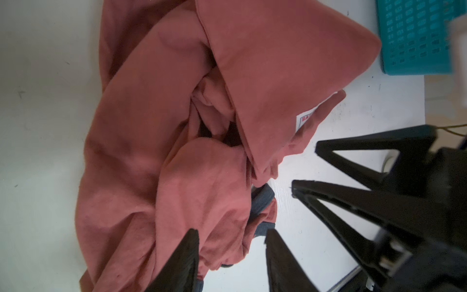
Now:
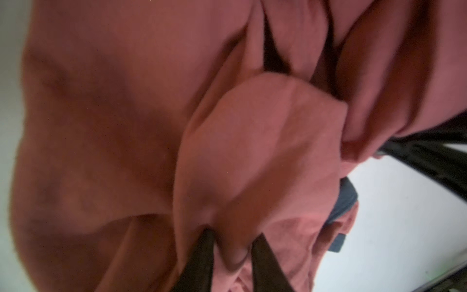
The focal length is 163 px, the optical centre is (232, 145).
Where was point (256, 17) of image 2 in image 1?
[194, 113]
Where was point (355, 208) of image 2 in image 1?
[275, 204]
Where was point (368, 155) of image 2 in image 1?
[265, 170]
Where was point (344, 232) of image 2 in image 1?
[270, 221]
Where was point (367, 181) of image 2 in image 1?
[289, 187]
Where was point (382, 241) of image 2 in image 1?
[312, 230]
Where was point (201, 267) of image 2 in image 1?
on the gripper
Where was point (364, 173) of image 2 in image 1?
[285, 182]
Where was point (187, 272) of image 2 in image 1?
on the gripper
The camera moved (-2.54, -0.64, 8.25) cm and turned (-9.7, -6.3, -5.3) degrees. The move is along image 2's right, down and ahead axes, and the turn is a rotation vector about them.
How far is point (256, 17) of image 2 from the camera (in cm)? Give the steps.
Match in image 1: (194, 113)
Lens distortion: small, but non-square pixels can throw off triangulation
Depth ≈ 6.9 cm
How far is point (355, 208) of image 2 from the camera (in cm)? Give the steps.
Match in image 1: (275, 204)
Lens distortion: small
Without the rotation = (275, 204) rotated by (9.7, 6.3, 5.3) degrees = (288, 180)
Parallax in x = 288 − 355 = -67 px
Pixels from centre = 288 − 232 = 56 px
Depth = (focal length × move right − pixels from centre × move ahead) ÷ parallax = (163 × (-2.54) − 56 × 8.25) ÷ (-67) = (-414.02 − 462) ÷ (-67) = -876.02 ÷ (-67) = 13.1 cm
